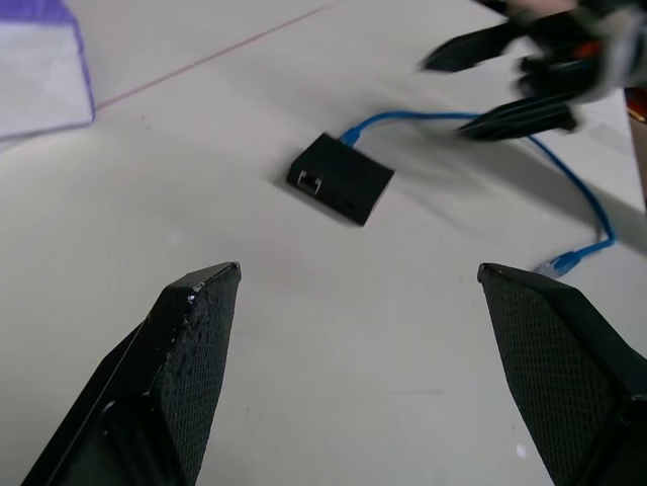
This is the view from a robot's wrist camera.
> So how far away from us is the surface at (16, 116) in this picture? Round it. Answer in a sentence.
I'd estimate 21 centimetres.
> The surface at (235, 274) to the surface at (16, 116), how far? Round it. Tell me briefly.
Somewhere around 20 centimetres.
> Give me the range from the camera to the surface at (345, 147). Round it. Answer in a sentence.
Its depth is about 26 centimetres.
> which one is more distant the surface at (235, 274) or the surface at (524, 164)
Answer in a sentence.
The surface at (524, 164) is more distant.
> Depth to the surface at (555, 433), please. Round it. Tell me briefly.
7 centimetres, roughly.
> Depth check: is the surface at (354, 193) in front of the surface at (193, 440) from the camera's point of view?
nope
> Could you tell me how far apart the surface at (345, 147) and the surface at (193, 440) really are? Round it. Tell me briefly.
Around 22 centimetres.
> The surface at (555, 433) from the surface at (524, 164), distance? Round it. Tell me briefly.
About 33 centimetres.
